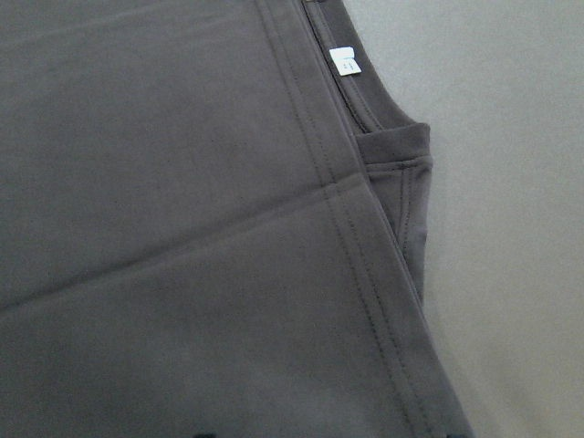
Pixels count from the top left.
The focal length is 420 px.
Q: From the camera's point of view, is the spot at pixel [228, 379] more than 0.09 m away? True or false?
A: True
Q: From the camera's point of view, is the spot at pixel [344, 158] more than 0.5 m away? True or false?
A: False
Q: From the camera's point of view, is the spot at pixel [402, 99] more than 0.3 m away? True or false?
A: False
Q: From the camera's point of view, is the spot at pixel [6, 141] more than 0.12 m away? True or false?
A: True
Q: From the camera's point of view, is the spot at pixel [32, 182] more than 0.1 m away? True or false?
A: True
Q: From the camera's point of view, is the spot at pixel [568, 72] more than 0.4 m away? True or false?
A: False
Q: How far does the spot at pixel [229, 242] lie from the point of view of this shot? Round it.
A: The depth of the spot at pixel [229, 242] is 0.20 m.
